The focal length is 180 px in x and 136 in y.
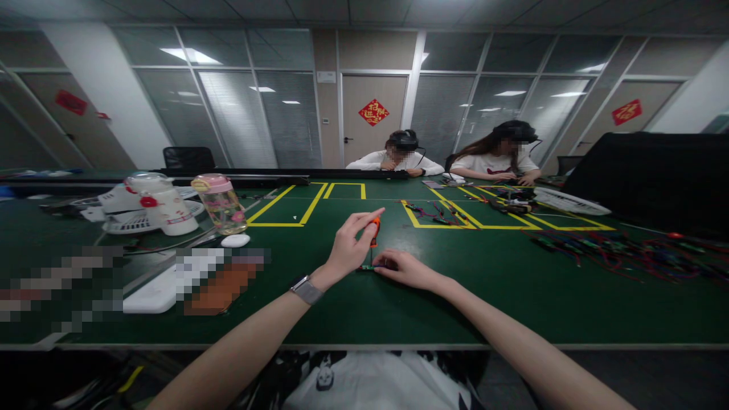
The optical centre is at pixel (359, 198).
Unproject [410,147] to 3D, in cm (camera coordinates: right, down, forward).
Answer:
(33.3, -43.5, 113.5)

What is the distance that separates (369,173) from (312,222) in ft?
2.443

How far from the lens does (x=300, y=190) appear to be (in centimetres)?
89.2

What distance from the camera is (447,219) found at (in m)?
0.610

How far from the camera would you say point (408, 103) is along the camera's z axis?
2633 millimetres

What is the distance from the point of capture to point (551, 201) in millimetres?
719

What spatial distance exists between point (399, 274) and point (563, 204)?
86.1 cm

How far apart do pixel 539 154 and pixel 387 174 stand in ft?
15.510

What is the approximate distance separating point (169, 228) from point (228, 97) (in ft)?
12.109

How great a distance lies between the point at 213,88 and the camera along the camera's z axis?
2784 millimetres

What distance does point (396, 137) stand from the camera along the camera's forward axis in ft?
3.760

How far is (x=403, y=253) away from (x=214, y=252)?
17.10 inches

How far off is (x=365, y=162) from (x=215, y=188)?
1.005 metres

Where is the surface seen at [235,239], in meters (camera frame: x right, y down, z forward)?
(-0.325, 0.143, 0.458)

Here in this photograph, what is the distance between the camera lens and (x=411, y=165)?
139.0 centimetres

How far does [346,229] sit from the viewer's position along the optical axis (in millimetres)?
284

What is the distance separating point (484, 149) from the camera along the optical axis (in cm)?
135.4

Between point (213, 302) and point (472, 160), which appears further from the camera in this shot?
point (472, 160)

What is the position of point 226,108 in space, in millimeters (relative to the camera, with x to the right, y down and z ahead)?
(-2280, -2026, 2986)

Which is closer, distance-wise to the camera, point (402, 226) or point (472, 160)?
point (402, 226)
